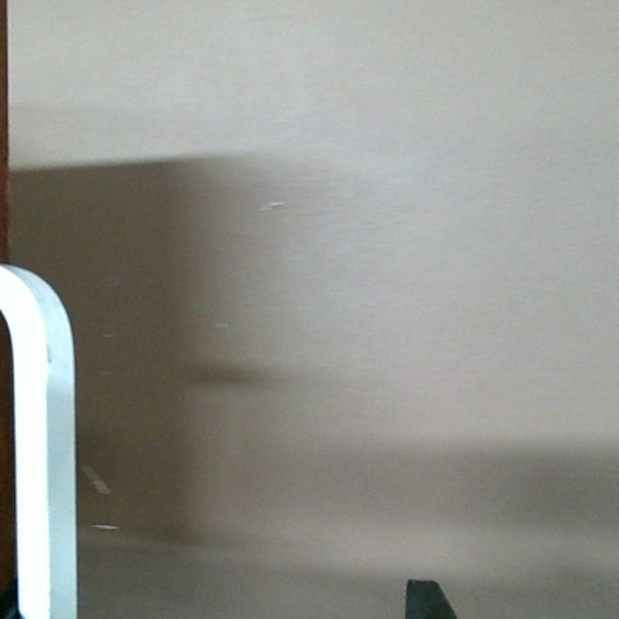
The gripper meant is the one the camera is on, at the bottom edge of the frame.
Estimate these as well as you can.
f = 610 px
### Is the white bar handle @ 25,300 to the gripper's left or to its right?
left

